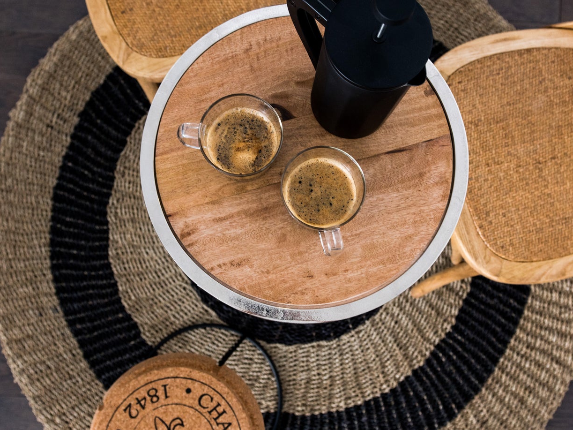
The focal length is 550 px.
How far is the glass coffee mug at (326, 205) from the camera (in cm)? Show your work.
Edge pixels: (326, 146), (326, 255)
True size ≈ 19.0 cm
Size in the image = 255 − 146 = 109 px
Depth = focal length × true size / size in the image = 550 × 19.0 / 109 = 95.9 cm
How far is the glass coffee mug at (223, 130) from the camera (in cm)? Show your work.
Edge pixels: (177, 134), (282, 134)
True size ≈ 18.6 cm
Size in the image = 282 − 177 = 105 px
Depth = focal length × true size / size in the image = 550 × 18.6 / 105 = 97.4 cm
